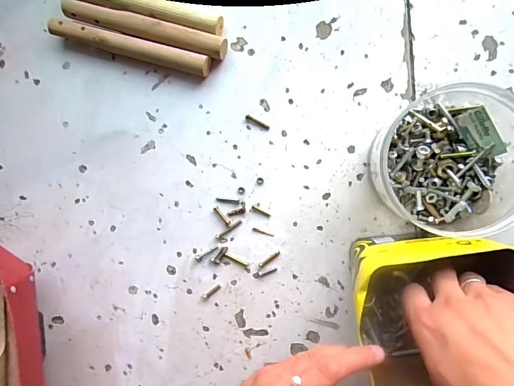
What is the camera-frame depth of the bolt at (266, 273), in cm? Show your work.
Edge pixels: (253, 275), (277, 270)
Physical span across the line of sight ≈ 2.6 cm
Span in pixels = sqrt((277 - 253)^2 + (275 - 270)^2) = 25 px
Focal length ≈ 360 px
Distance = focal length * physical span / span in pixels = 360 * 2.6 / 25 = 37.4 cm
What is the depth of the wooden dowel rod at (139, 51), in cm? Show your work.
Edge pixels: (47, 24), (210, 68)
Physical span across the line of sight ≈ 17.5 cm
Span in pixels = sqrt((210 - 47)^2 + (68 - 24)^2) = 169 px
Distance = focal length * physical span / span in pixels = 360 * 17.5 / 169 = 37.3 cm
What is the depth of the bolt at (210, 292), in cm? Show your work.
Edge pixels: (201, 300), (219, 284)
Physical span across the line of sight ≈ 2.6 cm
Span in pixels = sqrt((219 - 201)^2 + (300 - 284)^2) = 24 px
Distance = focal length * physical span / span in pixels = 360 * 2.6 / 24 = 39.0 cm
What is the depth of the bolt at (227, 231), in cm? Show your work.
Edge pixels: (217, 239), (241, 220)
Physical span across the line of sight ≈ 3.2 cm
Span in pixels = sqrt((241 - 217)^2 + (239 - 220)^2) = 31 px
Distance = focal length * physical span / span in pixels = 360 * 3.2 / 31 = 37.2 cm
